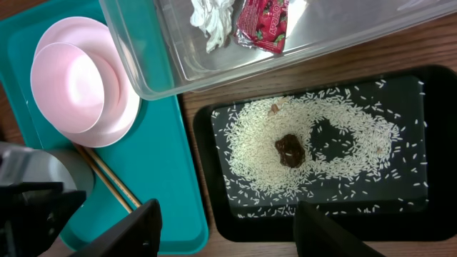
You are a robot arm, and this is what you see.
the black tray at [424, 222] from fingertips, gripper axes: Right: 23.4 cm; down: 14.5 cm; forward: 13.1 cm.
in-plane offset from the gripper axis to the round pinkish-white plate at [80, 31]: Left: 21.1 cm; up: 5.9 cm.
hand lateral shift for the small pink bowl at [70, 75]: Left: 24.1 cm.
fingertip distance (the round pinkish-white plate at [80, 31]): 35.7 cm.
